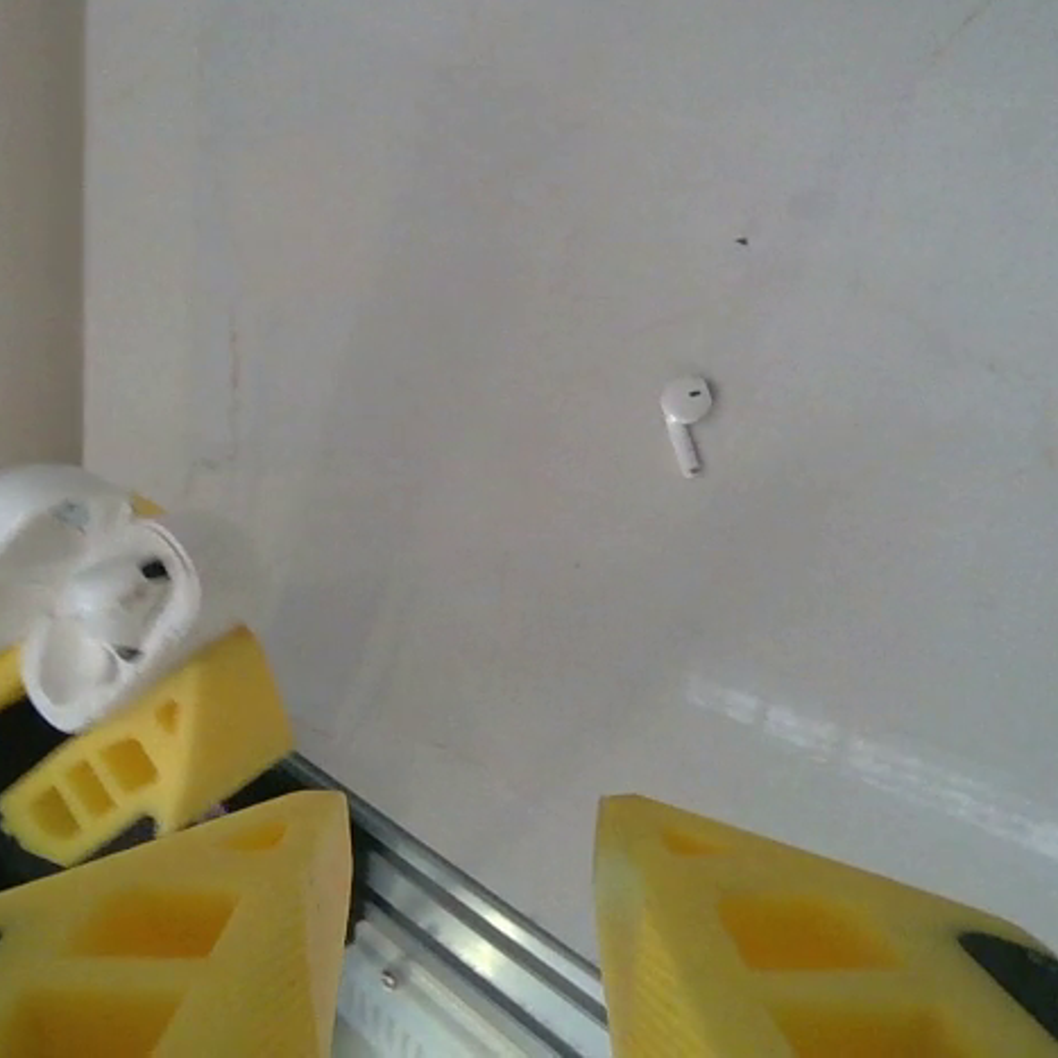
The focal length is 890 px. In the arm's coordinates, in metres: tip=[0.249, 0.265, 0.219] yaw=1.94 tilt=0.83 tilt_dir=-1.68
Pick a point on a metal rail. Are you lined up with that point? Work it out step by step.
Metal rail: at (465, 909)
Going straight down, the gripper lands at: (996, 575)
Error right in the picture: about -0.204 m
Error up in the picture: about -0.186 m
Picture right, in the arm's axes = (cos(yaw), sin(yaw)) = (cos(1.94), sin(1.94)) = (-0.361, 0.933)
Picture up, in the arm's axes = (-sin(yaw), cos(yaw)) = (-0.933, -0.361)
Move = error right * picture right + error up * picture up = -0.204 * (-0.361, 0.933) + (-0.186) * (-0.933, -0.361) = (0.247, -0.123) m
Goal = tip + move = (0.249, 0.265) + (0.247, -0.123) = (0.496, 0.142) m
Length of the move = sqrt(0.247^2 + (-0.123)^2) = 0.276 m
Lined up (within 0.02 m)? 0.276 >= 0.02, so no
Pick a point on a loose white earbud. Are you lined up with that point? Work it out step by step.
Loose white earbud: at (685, 420)
Going straight down, the gripper lands at: (996, 575)
Error right in the picture: about -0.093 m
Error up in the picture: about 0.040 m
Picture right, in the arm's axes = (cos(yaw), sin(yaw)) = (cos(1.94), sin(1.94)) = (-0.361, 0.933)
Picture up, in the arm's axes = (-sin(yaw), cos(yaw)) = (-0.933, -0.361)
Move = error right * picture right + error up * picture up = -0.093 * (-0.361, 0.933) + 0.040 * (-0.933, -0.361) = (-0.004, -0.101) m
Goal = tip + move = (0.249, 0.265) + (-0.004, -0.101) = (0.245, 0.164) m
Length of the move = sqrt((-0.004)^2 + (-0.101)^2) = 0.101 m
Lined up (within 0.02 m)? 0.101 >= 0.02, so no
